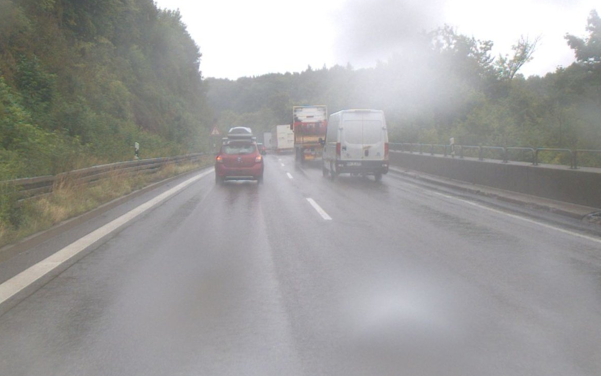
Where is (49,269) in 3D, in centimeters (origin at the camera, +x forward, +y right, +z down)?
(974, -298, 93)

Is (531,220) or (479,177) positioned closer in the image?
(531,220)

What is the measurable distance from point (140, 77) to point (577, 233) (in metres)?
64.6

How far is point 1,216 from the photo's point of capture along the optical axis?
38.4 feet

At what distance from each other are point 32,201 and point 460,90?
48096mm

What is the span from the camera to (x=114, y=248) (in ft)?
38.4

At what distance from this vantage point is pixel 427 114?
53.9m

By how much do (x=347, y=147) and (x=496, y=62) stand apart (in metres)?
45.2

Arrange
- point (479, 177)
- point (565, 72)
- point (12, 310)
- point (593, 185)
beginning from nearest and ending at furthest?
point (12, 310) < point (593, 185) < point (479, 177) < point (565, 72)

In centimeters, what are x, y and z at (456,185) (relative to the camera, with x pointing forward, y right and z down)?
(2651, 489, -9)

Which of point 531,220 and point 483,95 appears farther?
point 483,95

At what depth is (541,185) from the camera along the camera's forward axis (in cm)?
2048

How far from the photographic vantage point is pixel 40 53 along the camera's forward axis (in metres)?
37.3

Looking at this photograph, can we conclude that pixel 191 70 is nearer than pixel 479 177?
No

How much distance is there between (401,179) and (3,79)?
1410 cm

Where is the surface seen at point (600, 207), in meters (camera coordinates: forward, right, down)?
(17.09, 6.02, 0.35)

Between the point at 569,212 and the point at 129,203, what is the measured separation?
10.1m

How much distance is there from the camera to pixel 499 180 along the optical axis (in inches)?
947

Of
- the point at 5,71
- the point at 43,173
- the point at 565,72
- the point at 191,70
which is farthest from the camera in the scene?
the point at 191,70

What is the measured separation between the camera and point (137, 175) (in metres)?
27.0

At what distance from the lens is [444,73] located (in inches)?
2242

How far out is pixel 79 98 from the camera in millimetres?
39964

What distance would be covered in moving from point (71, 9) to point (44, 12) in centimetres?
842
